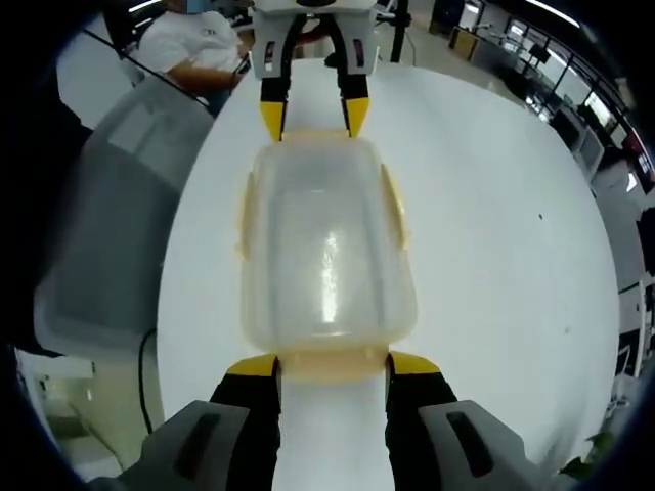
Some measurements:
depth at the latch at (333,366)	0.111 m.
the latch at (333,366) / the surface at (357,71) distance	0.215 m.
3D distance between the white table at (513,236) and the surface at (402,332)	0.224 m.
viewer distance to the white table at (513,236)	0.230 m.
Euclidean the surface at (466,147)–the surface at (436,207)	0.165 m.
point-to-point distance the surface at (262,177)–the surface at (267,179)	0.008 m.
